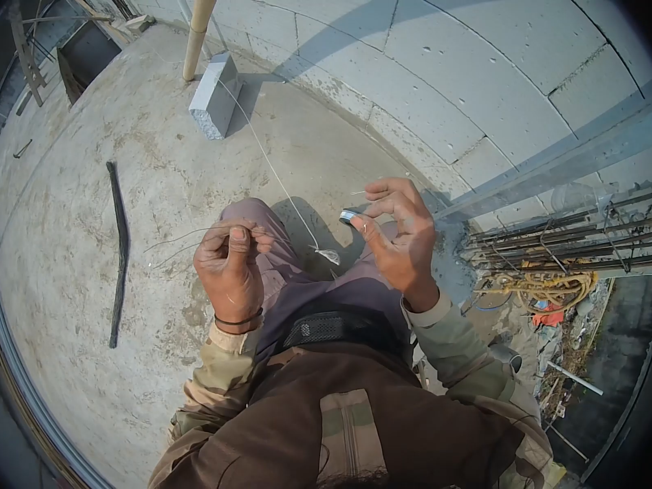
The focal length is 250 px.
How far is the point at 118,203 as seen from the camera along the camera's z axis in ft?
2.629

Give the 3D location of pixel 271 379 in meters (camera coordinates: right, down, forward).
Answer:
(-0.087, 0.223, 0.363)

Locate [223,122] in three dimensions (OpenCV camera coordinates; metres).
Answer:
(-0.379, -0.459, 0.808)

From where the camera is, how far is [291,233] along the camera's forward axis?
83.7 centimetres

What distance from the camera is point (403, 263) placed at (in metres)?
0.269

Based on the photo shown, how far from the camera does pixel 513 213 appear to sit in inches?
22.23

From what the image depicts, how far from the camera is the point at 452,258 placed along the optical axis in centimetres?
84.7

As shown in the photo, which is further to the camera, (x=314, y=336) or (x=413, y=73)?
(x=413, y=73)

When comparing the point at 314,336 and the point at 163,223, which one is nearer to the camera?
the point at 314,336

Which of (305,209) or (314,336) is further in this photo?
(305,209)

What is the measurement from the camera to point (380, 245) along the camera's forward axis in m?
0.279

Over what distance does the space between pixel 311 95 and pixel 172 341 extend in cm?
110.9

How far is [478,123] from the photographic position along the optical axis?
1.462 feet

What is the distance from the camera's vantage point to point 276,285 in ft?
1.696

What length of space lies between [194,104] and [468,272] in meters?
1.151

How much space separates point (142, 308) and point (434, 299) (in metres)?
1.010

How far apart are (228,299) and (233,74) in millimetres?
911

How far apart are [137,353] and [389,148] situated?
4.282 ft

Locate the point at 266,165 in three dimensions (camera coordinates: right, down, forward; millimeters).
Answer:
(-209, -281, 848)

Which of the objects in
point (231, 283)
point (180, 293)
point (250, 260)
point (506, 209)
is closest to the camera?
point (231, 283)

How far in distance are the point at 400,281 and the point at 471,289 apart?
0.763 m

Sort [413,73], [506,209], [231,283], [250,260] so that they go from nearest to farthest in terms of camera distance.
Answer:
[231,283], [250,260], [413,73], [506,209]

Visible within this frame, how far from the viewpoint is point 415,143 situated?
0.699 metres
